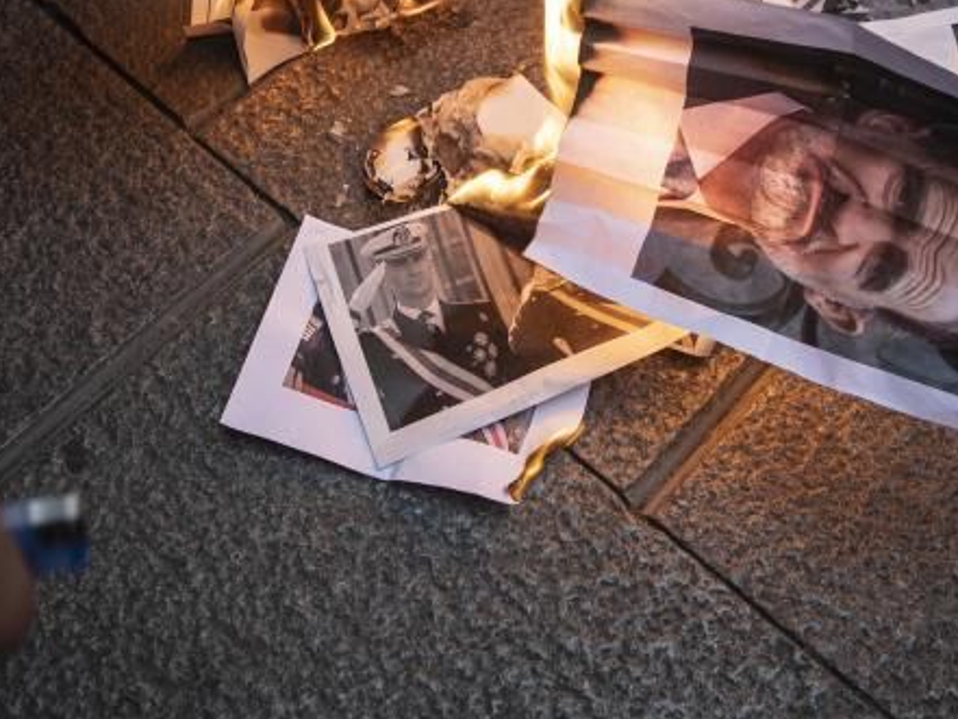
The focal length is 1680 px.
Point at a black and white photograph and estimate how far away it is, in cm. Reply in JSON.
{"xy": [820, 203], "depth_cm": 85.8}
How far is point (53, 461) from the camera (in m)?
0.88
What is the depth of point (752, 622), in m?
0.84
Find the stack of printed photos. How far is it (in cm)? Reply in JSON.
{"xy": [429, 355], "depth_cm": 89.4}
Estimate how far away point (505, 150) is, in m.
0.95
